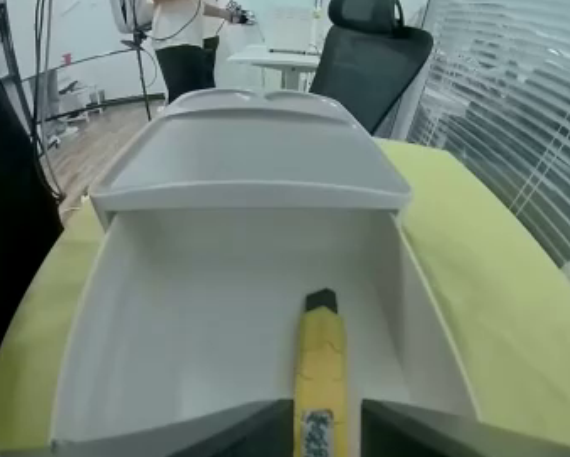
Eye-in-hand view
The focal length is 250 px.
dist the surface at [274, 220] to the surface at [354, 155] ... 0.077 m
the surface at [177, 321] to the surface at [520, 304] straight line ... 0.307 m
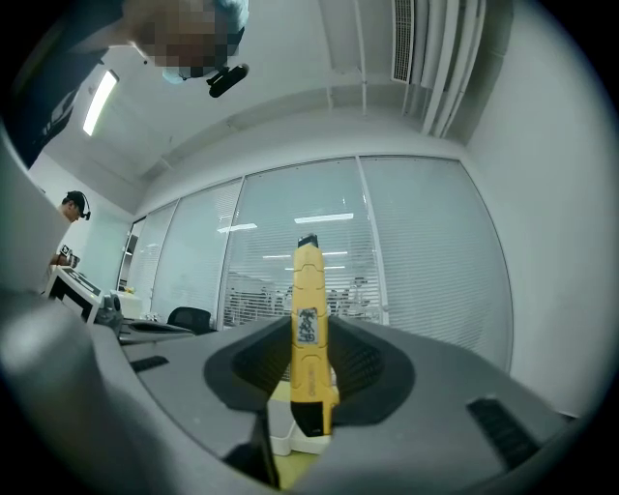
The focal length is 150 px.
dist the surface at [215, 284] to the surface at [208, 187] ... 1.092 m
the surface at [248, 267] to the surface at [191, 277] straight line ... 0.585 m
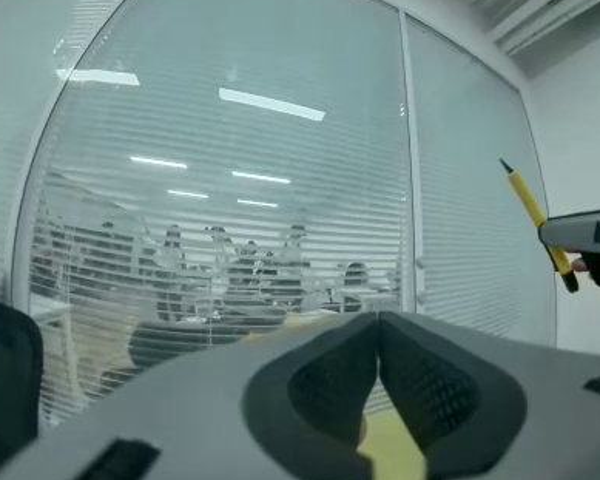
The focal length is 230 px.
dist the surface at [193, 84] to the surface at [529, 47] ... 2.292 m
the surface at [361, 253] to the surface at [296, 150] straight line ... 0.294 m
